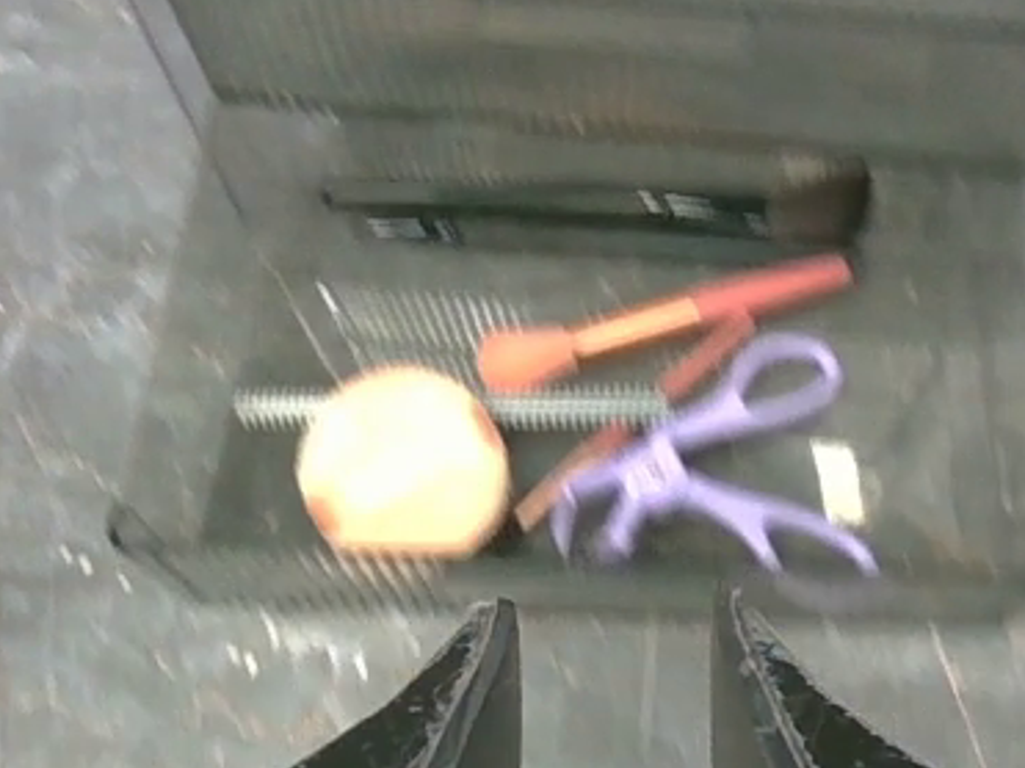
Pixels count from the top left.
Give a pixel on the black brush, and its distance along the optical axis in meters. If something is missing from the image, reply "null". (595,211), 0.379 m
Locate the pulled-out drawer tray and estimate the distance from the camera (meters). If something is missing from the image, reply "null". (968,553), 0.345 m
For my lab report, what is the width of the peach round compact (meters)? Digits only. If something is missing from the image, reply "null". 0.060
